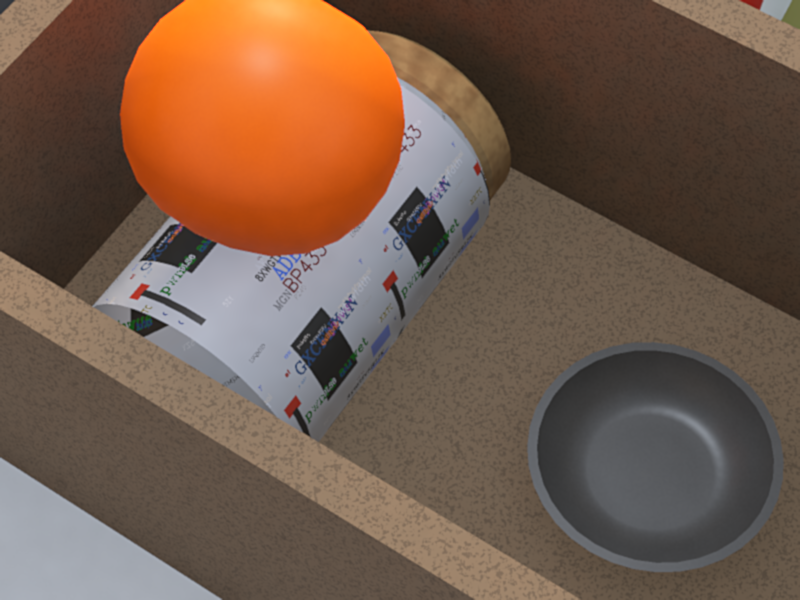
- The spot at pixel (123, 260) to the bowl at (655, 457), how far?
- About 7.6 inches.
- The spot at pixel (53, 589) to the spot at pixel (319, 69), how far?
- About 7.7 inches.
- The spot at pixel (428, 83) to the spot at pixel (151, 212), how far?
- About 4.8 inches.
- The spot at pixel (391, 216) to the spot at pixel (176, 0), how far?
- About 4.2 inches.
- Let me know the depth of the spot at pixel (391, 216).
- About 22.0 inches.
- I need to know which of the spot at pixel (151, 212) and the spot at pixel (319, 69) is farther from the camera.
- The spot at pixel (151, 212).
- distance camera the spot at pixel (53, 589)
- About 22.6 inches.
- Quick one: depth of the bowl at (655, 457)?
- About 23.2 inches.
